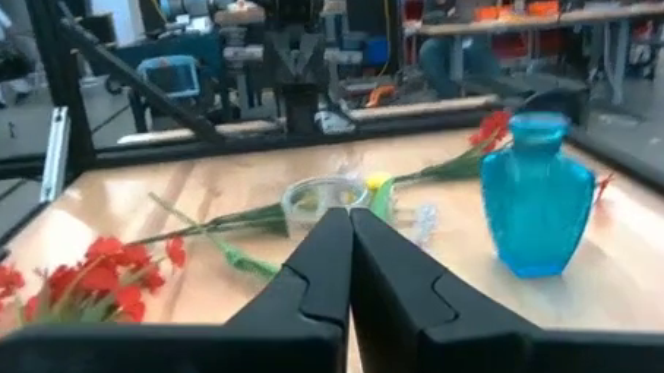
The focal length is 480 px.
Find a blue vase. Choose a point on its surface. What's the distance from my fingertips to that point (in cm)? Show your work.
Where the fingertips would meet: pixel (352, 224), depth ~ 10.9 cm
Blue vase: pixel (536, 183), depth ~ 35.4 cm
Forward = object depth - fingertip depth = 35.4 - 10.9 = 24.5 cm
Right of the fingertips ~ 16.2 cm
Down from the fingertips ~ 1.1 cm
Distance = sqrt(forward**2 + right**2 + down**2) = sqrt(24.5**2 + 16.2**2 + 1.1**2) = 29.4 cm
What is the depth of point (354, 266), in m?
0.084
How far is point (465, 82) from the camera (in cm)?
280.5
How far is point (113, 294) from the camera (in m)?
0.392
